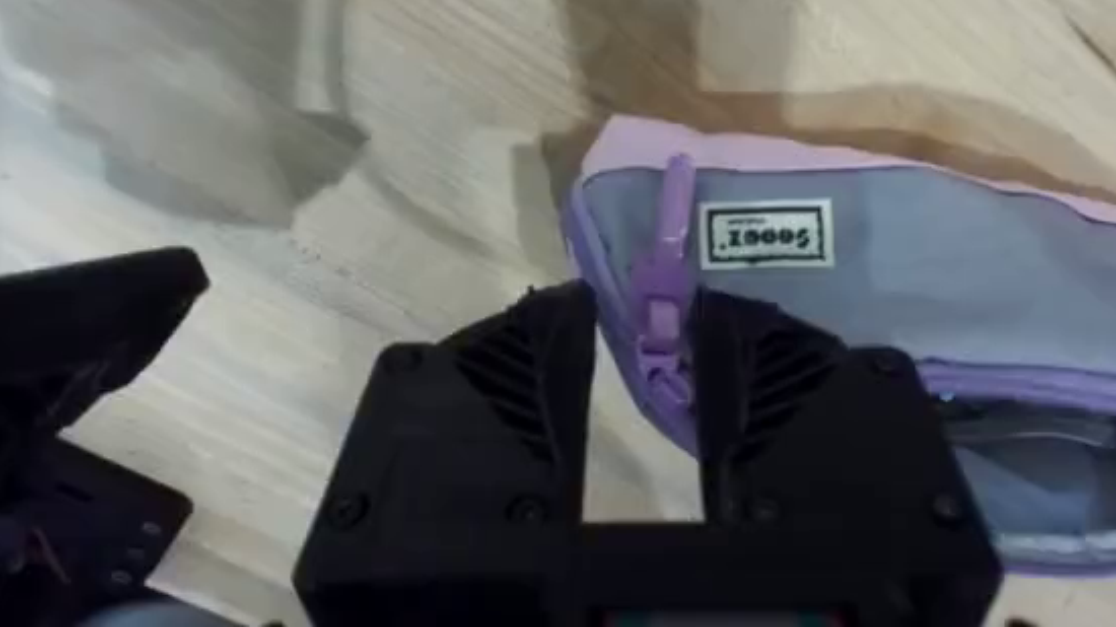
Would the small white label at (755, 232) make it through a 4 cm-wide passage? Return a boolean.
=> true
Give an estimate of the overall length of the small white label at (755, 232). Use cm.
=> 3.9
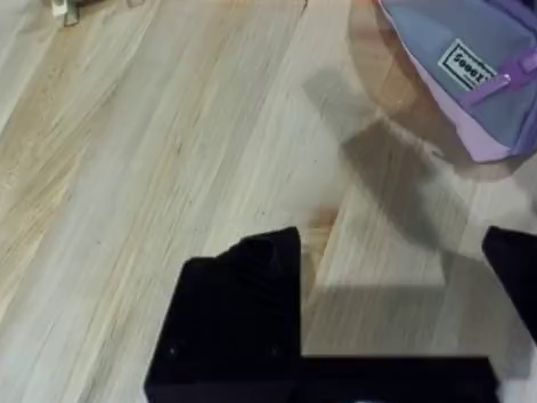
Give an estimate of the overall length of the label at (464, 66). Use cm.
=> 3.2
